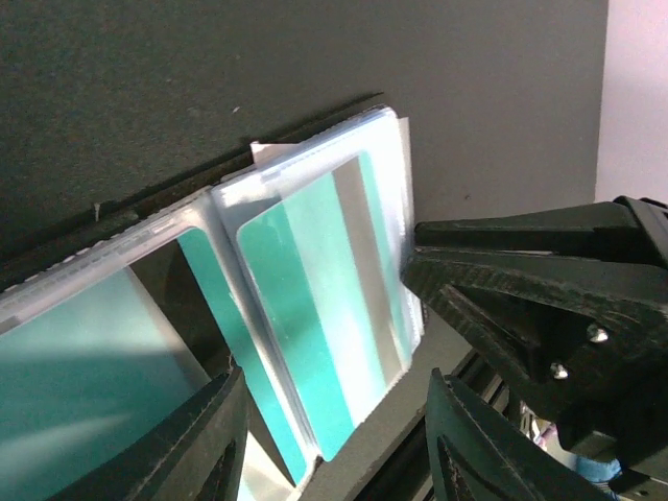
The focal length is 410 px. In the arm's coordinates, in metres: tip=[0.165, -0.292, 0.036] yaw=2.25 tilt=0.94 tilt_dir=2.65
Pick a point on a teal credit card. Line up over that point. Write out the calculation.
Teal credit card: pixel (324, 270)
Spot straight below the gripper: (269, 369)
Error right in the image: about 0.019 m
Error up in the image: about 0.024 m
Image right, in the arm's axes = (cos(yaw), sin(yaw)) = (cos(2.25), sin(2.25)) = (-0.628, 0.778)
Image up, in the arm's axes = (-sin(yaw), cos(yaw)) = (-0.778, -0.628)
Move = error right * image right + error up * image up = 0.019 * (-0.628, 0.778) + 0.024 * (-0.778, -0.628) = (-0.031, 0.000) m
Goal = tip + move = (0.165, -0.292) + (-0.031, 0.000) = (0.134, -0.292) m
Distance to move = sqrt((-0.031)^2 + 0.000^2) = 0.031 m
Lined up to begin with (within 0.02 m)? 0.031 >= 0.02, so no
